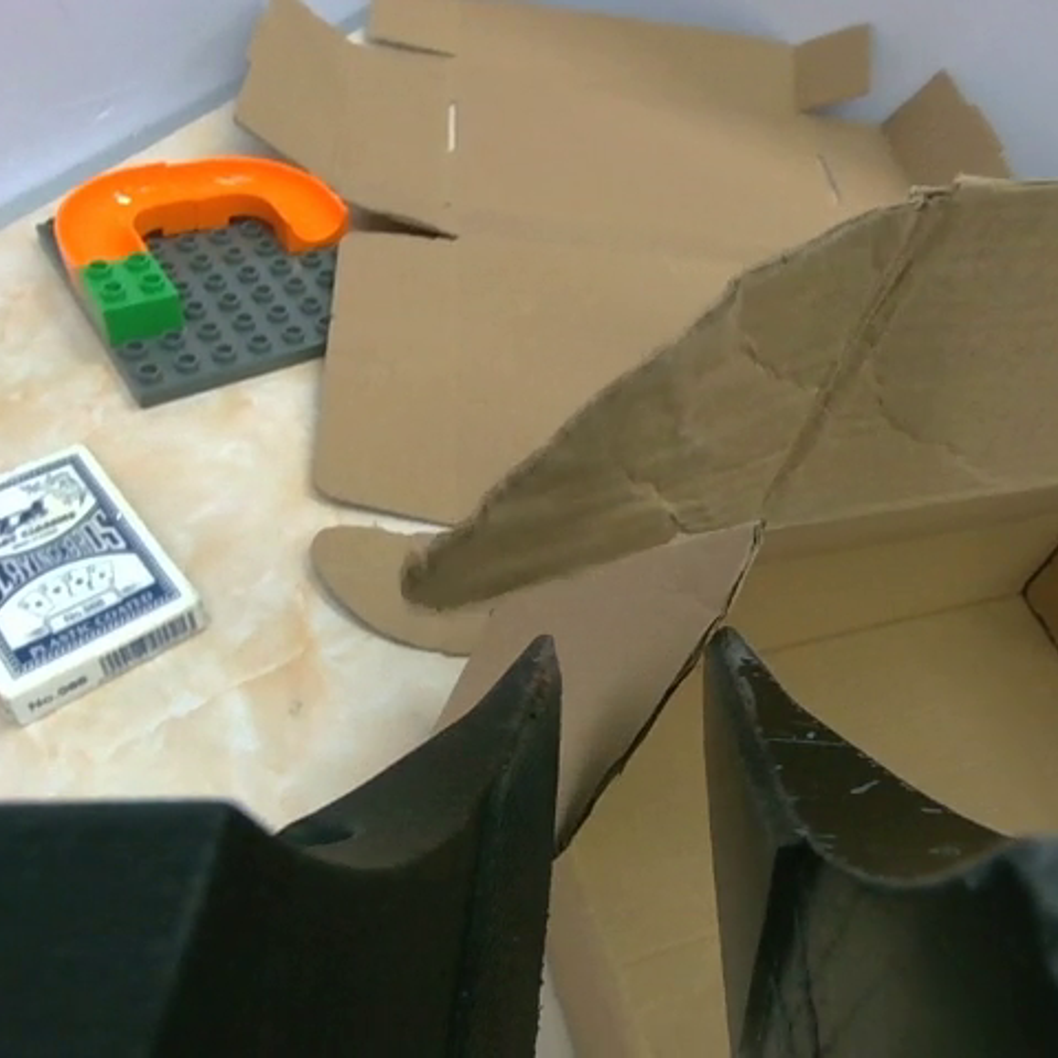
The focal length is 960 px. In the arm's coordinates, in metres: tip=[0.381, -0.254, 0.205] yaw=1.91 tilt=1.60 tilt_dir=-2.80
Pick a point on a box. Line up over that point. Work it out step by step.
Box: at (60, 585)
Spot straight below the gripper: (637, 652)
Gap right in the picture ~ -0.172 m
Gap up in the picture ~ 0.114 m
Picture right, in the arm's axes = (cos(yaw), sin(yaw)) = (cos(1.91), sin(1.91)) = (-0.333, 0.943)
Picture up, in the arm's axes = (-sin(yaw), cos(yaw)) = (-0.943, -0.333)
Move = gap right * picture right + gap up * picture up = -0.172 * (-0.333, 0.943) + 0.114 * (-0.943, -0.333) = (-0.050, -0.200) m
Goal = tip + move = (0.381, -0.254) + (-0.050, -0.200) = (0.331, -0.454) m
Length of the move = sqrt((-0.050)**2 + (-0.200)**2) = 0.206 m
Lined up before moving (within 0.02 m)? 0.206 >= 0.02, so no
